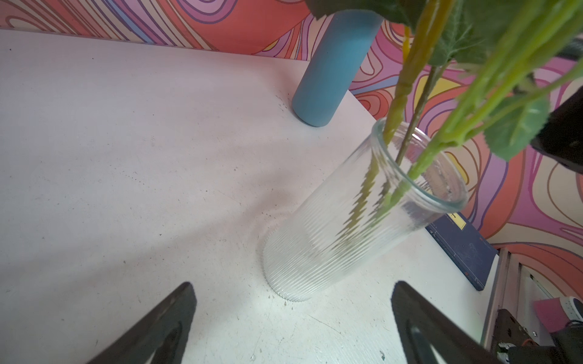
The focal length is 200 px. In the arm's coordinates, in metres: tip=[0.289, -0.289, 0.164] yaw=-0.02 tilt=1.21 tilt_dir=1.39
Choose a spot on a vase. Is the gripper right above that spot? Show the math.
Vase: at (341, 52)
Spot straight below the gripper: (228, 334)
Gap right in the picture ≈ 0.086 m
Gap up in the picture ≈ 0.354 m
Picture right, in the arm's axes = (cos(yaw), sin(yaw)) = (cos(-0.02), sin(-0.02)) = (1.000, -0.020)
Picture up, in the arm's axes = (-sin(yaw), cos(yaw)) = (0.020, 1.000)
Move = gap right × picture right + gap up × picture up = 0.086 × (1.000, -0.020) + 0.354 × (0.020, 1.000) = (0.093, 0.352) m
Target = tip + move = (0.289, -0.289) + (0.093, 0.352) = (0.382, 0.063) m
Distance to move = √(0.093² + 0.352²) = 0.364 m
Lined up (within 0.02 m)? 0.364 ≥ 0.02, so no
